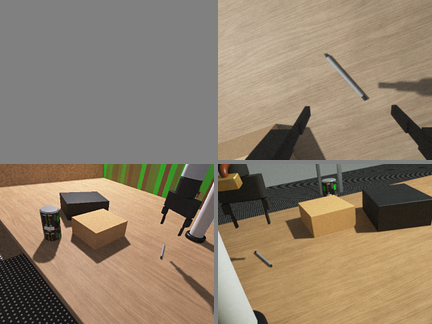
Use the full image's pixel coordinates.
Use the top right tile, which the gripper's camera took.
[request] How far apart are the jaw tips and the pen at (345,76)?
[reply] Something like 9.7 cm.
